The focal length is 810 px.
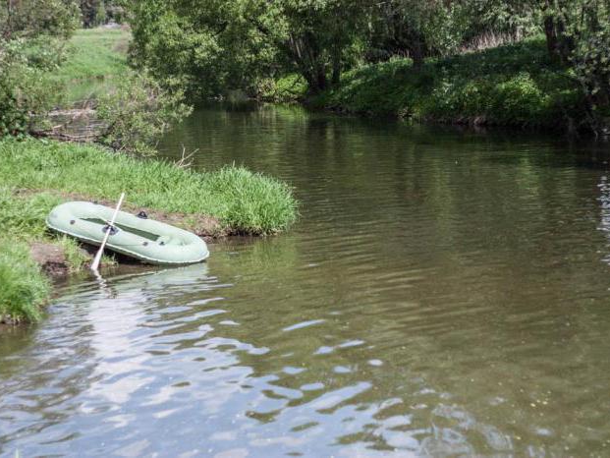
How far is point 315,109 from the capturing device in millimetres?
42373

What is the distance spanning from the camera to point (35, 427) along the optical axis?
636 centimetres

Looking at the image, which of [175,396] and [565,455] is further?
[175,396]

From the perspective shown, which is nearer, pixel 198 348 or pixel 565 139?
pixel 198 348

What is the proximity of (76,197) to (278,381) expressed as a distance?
27.0ft

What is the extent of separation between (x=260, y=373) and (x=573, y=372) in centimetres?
278

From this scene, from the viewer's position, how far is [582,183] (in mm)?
17747

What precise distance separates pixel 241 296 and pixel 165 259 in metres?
2.34

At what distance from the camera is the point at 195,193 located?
1513 cm

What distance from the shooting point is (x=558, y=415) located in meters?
6.26

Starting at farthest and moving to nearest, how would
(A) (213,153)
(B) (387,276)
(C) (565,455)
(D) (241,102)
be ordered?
1. (D) (241,102)
2. (A) (213,153)
3. (B) (387,276)
4. (C) (565,455)

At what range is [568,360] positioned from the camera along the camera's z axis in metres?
7.39

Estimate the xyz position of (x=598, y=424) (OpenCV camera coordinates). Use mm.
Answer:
(2221, 1475, 6103)

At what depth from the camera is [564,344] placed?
25.6ft

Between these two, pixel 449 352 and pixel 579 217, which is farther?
pixel 579 217

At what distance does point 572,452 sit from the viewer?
5686 mm

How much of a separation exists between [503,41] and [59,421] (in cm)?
3536

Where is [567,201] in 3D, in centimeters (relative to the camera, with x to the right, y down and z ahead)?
(510, -53, 1569)

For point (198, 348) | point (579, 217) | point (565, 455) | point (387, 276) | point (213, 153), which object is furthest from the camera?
point (213, 153)

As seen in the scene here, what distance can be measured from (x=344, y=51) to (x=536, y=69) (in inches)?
561

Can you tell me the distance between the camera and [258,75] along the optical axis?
47165mm

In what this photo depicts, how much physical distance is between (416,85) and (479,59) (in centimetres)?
355

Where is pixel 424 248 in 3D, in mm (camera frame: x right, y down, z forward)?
(1824, 292, 12291)
